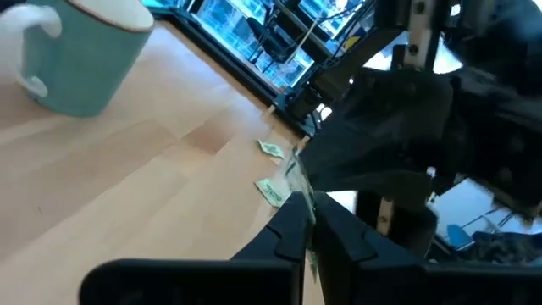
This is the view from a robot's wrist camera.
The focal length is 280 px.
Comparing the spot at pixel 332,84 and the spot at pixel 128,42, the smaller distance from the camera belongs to the spot at pixel 128,42.
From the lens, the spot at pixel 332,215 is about 8.0 cm away.
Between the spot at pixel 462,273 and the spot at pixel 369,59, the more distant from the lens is the spot at pixel 369,59.
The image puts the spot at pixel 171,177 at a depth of 31.6 cm.
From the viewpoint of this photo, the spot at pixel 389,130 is 14.7 cm away.
